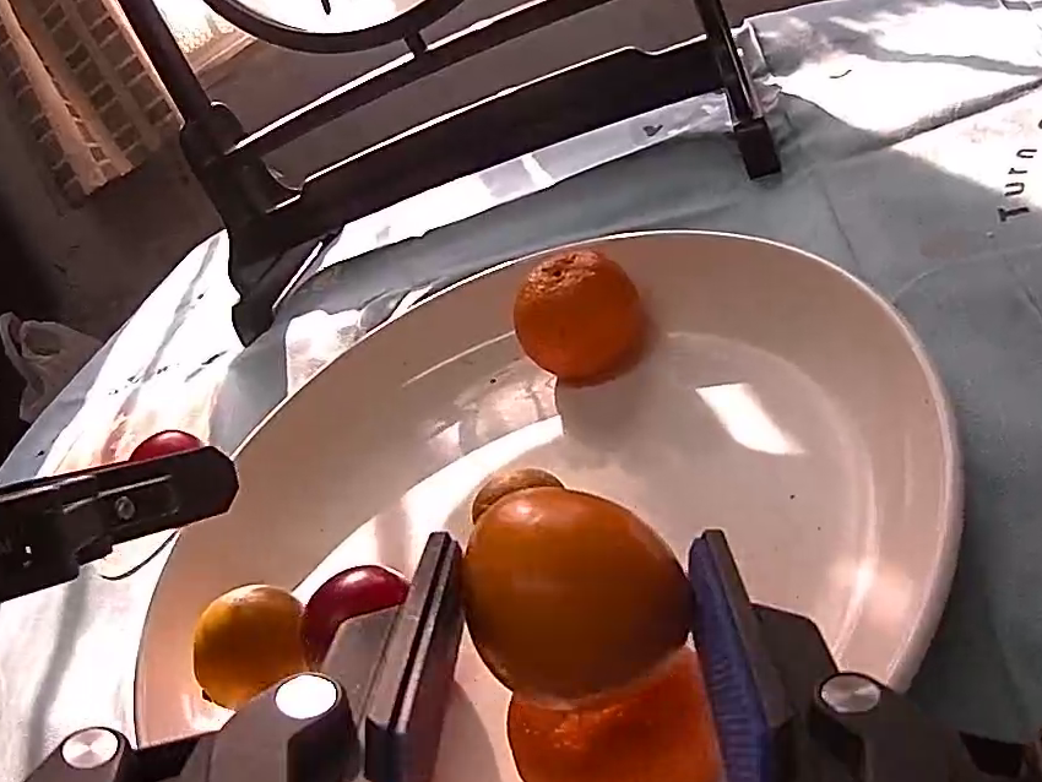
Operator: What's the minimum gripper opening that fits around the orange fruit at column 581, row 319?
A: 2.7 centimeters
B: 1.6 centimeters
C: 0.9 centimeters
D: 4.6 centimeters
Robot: D
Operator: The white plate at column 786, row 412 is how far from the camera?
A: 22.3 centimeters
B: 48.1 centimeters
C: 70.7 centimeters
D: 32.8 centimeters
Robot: A
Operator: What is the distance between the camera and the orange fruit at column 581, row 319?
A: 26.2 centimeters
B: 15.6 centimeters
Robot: A
